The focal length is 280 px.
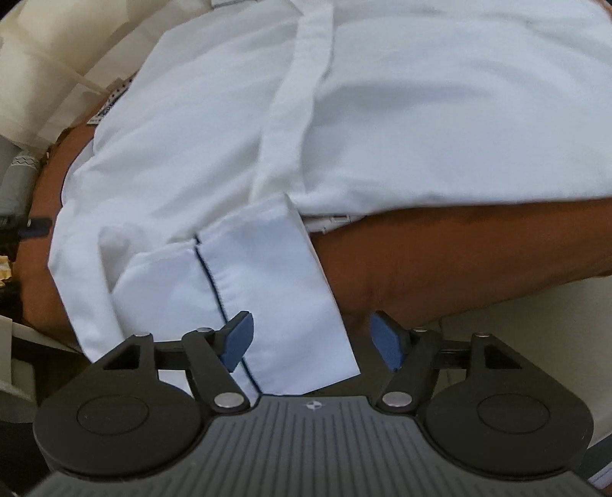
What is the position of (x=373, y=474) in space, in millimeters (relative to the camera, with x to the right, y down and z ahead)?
(11, 39, 37)

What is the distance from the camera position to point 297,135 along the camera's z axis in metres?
0.169

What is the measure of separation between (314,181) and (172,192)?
0.120m

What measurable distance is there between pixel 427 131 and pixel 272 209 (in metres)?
0.097

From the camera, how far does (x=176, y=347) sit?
0.282 feet

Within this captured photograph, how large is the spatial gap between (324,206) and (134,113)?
29.4 cm

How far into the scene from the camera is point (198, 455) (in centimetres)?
4.0

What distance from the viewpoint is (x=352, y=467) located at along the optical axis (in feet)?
0.129

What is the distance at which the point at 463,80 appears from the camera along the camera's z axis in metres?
0.139

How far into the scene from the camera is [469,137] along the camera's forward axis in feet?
0.425

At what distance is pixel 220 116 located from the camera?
21.3cm

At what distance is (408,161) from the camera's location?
0.456 ft

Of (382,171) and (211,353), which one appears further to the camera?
(382,171)

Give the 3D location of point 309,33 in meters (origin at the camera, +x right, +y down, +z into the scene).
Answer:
(-0.001, -0.191, 0.200)

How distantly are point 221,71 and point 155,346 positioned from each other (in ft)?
0.890

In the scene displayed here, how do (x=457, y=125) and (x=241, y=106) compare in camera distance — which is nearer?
(x=457, y=125)

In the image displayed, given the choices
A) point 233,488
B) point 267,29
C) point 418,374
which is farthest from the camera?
point 267,29

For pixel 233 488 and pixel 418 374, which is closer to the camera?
pixel 233 488

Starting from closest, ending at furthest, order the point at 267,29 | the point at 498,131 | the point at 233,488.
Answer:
the point at 233,488
the point at 498,131
the point at 267,29

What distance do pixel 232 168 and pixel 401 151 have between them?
113mm

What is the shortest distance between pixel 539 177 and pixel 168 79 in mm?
381

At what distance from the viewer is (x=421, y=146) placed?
13.9 centimetres

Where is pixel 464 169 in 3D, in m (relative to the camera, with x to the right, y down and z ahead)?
(0.078, -0.041, 0.126)
